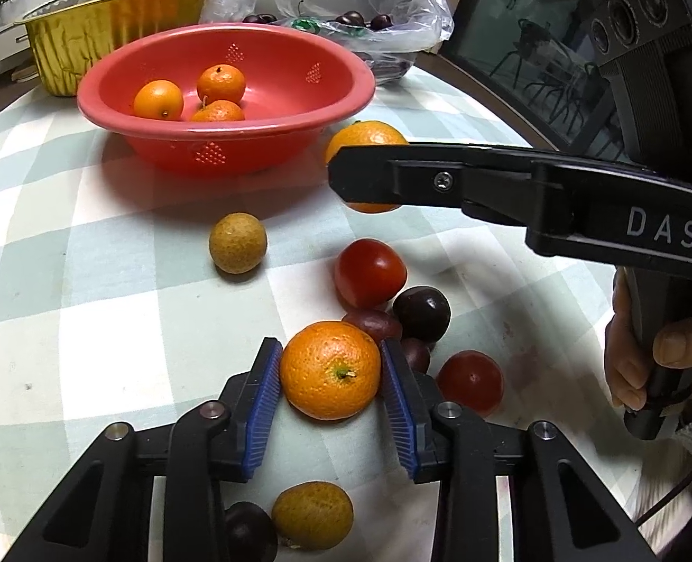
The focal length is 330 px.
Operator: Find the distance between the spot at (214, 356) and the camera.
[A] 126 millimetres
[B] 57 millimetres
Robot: A
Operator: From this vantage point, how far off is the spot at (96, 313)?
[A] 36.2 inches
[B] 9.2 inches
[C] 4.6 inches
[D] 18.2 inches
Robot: C
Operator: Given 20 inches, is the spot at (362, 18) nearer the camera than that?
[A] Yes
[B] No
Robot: A
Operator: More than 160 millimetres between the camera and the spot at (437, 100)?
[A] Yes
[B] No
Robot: A
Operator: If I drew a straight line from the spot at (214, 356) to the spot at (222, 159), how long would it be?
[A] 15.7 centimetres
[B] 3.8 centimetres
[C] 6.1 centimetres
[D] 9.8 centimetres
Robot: D
